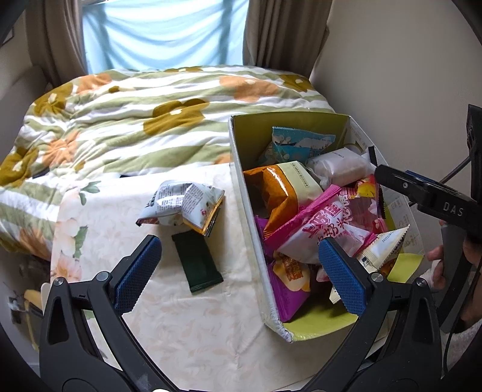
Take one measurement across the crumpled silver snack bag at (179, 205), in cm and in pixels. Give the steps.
Physical span ≈ 6.5 cm
Edge pixels: (177, 224), (184, 180)
Span in pixels = sqrt((184 - 177)^2 + (224 - 180)^2) = 45 px
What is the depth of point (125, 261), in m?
0.077
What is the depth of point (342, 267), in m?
0.079
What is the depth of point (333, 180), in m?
0.221
